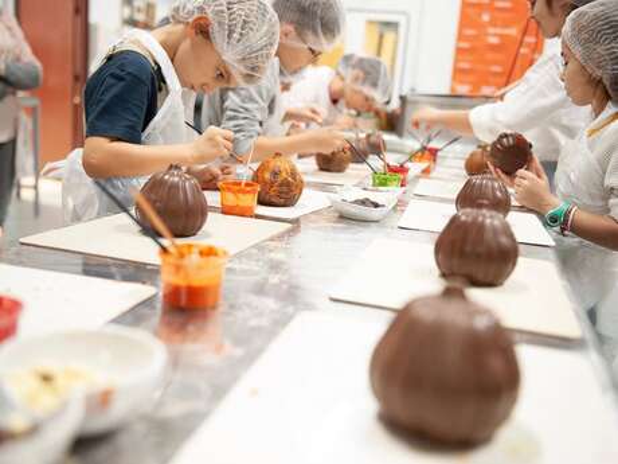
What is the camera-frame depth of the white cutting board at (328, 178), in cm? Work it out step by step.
Opposite edges: (298, 169), (370, 171)
True size across the line of sight: about 33.0 cm
Size in the image = sqrt((370 - 298)^2 + (171 - 169)^2) = 72 px
Focal length: about 610 px
Depth = focal length * true size / size in the image = 610 * 33.0 / 72 = 279.6 cm
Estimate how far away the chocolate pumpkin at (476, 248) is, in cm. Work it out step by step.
Opposite edges: (433, 247), (518, 247)
True size across the line of sight: about 16.7 cm
Size in the image = 518 - 433 = 85 px
Depth = focal length * true size / size in the image = 610 * 16.7 / 85 = 119.8 cm
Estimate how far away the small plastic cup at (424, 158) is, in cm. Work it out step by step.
Opposite edges: (415, 162), (435, 147)
True size across the line of sight: about 14.5 cm
Size in the image = sqrt((435 - 415)^2 + (162 - 147)^2) = 25 px
Depth = focal length * true size / size in the image = 610 * 14.5 / 25 = 353.8 cm
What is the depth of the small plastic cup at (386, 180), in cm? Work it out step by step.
Opposite edges: (371, 179), (401, 180)
True size across the line of sight: about 11.3 cm
Size in the image = sqrt((401 - 371)^2 + (180 - 179)^2) = 30 px
Depth = focal length * true size / size in the image = 610 * 11.3 / 30 = 229.8 cm
